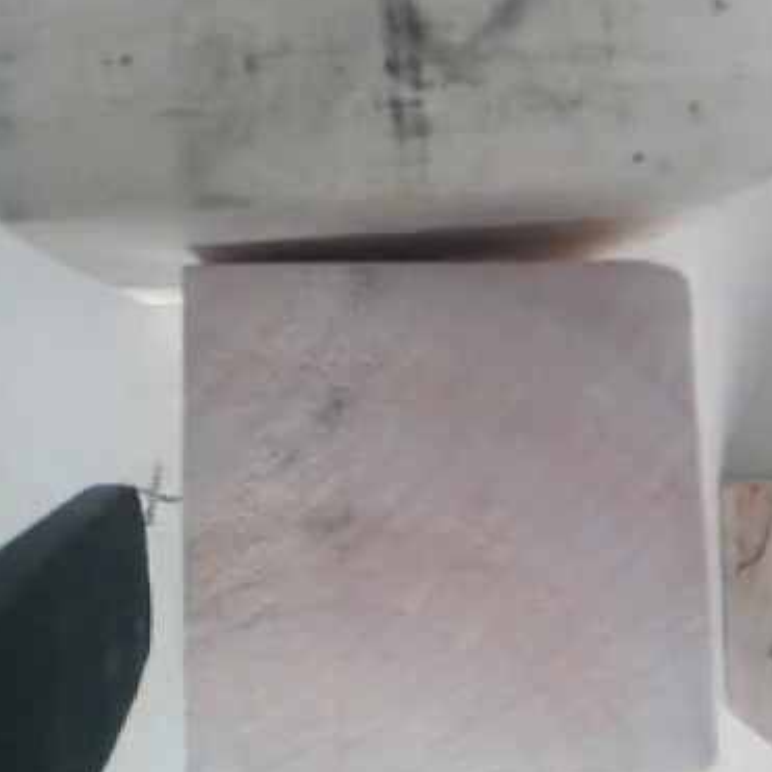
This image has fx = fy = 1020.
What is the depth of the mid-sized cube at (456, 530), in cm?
10.9
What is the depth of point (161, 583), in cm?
17.2
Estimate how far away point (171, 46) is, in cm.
9.5
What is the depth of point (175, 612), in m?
0.171
